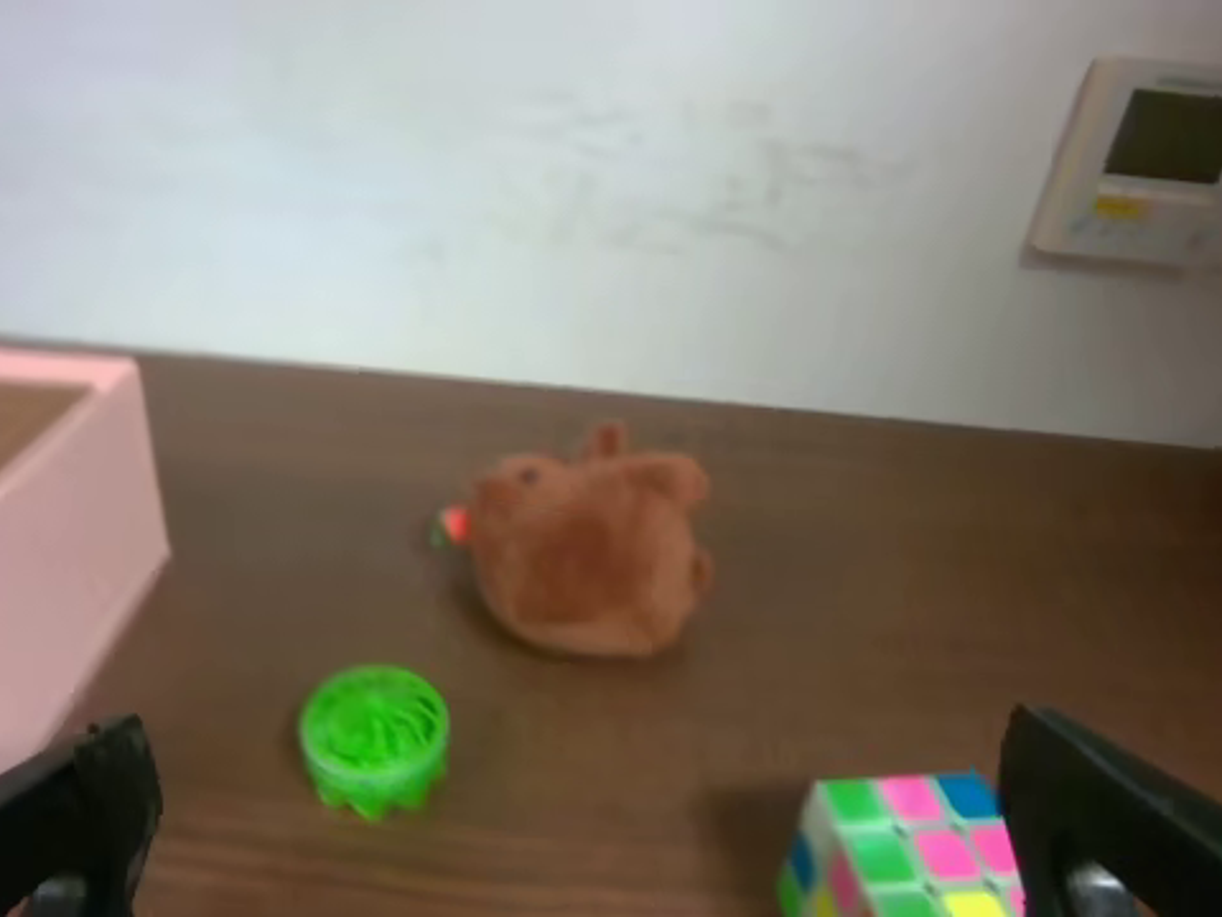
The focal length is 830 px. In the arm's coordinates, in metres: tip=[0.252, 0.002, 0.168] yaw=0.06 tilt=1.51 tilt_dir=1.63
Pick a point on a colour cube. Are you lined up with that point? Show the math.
Colour cube: at (907, 849)
Where the gripper would land if lowered straight down: below the picture
Error right in the picture: about 0.112 m
Error up in the picture: about 0.088 m
Picture right, in the arm's axes = (cos(yaw), sin(yaw)) = (cos(0.06), sin(0.06)) = (0.998, 0.060)
Picture up, in the arm's axes = (-sin(yaw), cos(yaw)) = (-0.060, 0.998)
Move = error right * picture right + error up * picture up = 0.112 * (0.998, 0.060) + 0.088 * (-0.060, 0.998) = (0.106, 0.095) m
New position = tip + move = (0.252, 0.002) + (0.106, 0.095) = (0.358, 0.097) m
Distance to move = sqrt(0.106^2 + 0.095^2) = 0.142 m
Lined up (within 0.02 m)? 0.142 >= 0.02, so no
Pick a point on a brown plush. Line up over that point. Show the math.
Brown plush: at (589, 551)
Where the gripper would land if lowered straight down: below the picture
Error right in the picture: about 0.022 m
Error up in the picture: about 0.219 m
Picture right, in the arm's axes = (cos(yaw), sin(yaw)) = (cos(0.06), sin(0.06)) = (0.998, 0.060)
Picture up, in the arm's axes = (-sin(yaw), cos(yaw)) = (-0.060, 0.998)
Move = error right * picture right + error up * picture up = 0.022 * (0.998, 0.060) + 0.219 * (-0.060, 0.998) = (0.009, 0.220) m
New position = tip + move = (0.252, 0.002) + (0.009, 0.220) = (0.261, 0.222) m
Distance to move = sqrt(0.009^2 + 0.220^2) = 0.220 m
Lined up before the move (within 0.02 m)? 0.220 >= 0.02, so no
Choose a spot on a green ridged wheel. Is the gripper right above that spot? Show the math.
Green ridged wheel: at (372, 734)
Where the gripper would land if lowered straight down: below the picture
Error right in the picture: about -0.053 m
Error up in the picture: about 0.145 m
Picture right, in the arm's axes = (cos(yaw), sin(yaw)) = (cos(0.06), sin(0.06)) = (0.998, 0.060)
Picture up, in the arm's axes = (-sin(yaw), cos(yaw)) = (-0.060, 0.998)
Move = error right * picture right + error up * picture up = -0.053 * (0.998, 0.060) + 0.145 * (-0.060, 0.998) = (-0.062, 0.142) m
New position = tip + move = (0.252, 0.002) + (-0.062, 0.142) = (0.190, 0.144) m
Distance to move = sqrt((-0.062)^2 + 0.142^2) = 0.155 m
Lined up (within 0.02 m)? 0.155 >= 0.02, so no
